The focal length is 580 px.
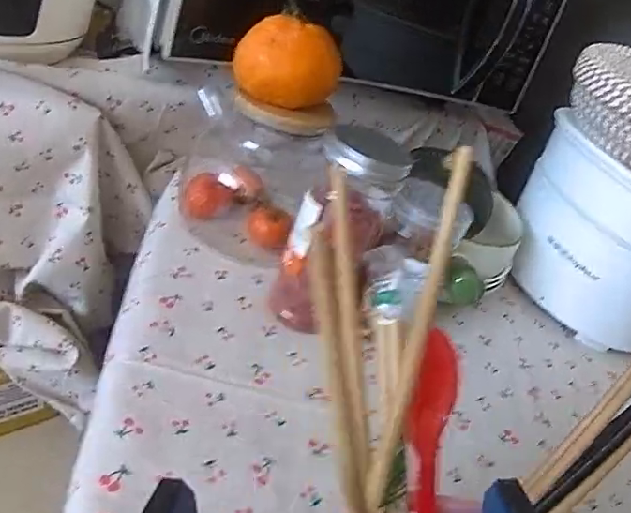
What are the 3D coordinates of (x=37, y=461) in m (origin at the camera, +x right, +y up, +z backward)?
(-0.327, -0.227, -0.585)

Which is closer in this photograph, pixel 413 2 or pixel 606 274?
pixel 606 274

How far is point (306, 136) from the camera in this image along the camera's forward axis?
435 mm

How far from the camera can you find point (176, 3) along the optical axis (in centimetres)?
44.9

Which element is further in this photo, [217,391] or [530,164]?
[530,164]

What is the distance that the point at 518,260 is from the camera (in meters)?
0.564

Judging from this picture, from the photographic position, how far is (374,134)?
0.389 meters

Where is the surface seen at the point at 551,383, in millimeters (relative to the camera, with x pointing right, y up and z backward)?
(209, -107, -471)

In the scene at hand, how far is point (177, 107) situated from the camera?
1.762 feet

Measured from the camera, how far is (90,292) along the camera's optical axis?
22.24 inches

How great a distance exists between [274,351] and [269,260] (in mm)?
99

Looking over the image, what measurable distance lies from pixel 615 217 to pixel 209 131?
1.183 ft

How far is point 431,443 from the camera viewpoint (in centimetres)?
21.1

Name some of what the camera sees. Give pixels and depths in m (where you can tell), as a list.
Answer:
- red spoon (428, 430): 0.211 m
- desk (270, 414): 0.351 m
- wooden chopstick (347, 402)

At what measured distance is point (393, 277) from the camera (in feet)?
1.331

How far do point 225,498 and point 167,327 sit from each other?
0.441ft

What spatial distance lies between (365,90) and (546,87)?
0.363 meters

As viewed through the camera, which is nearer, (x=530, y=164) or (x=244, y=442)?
(x=244, y=442)
